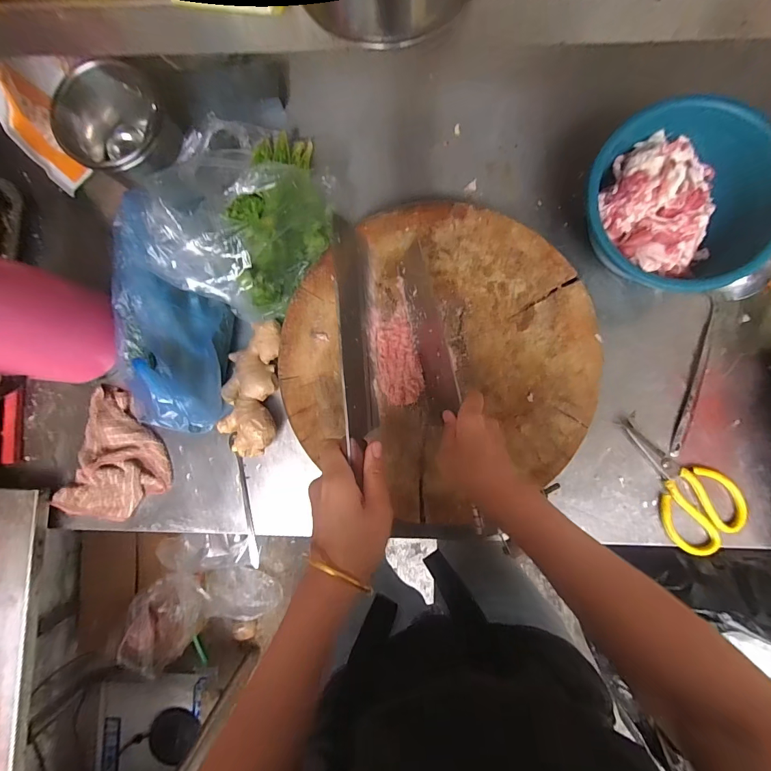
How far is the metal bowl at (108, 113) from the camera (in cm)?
49.9
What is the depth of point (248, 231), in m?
0.436
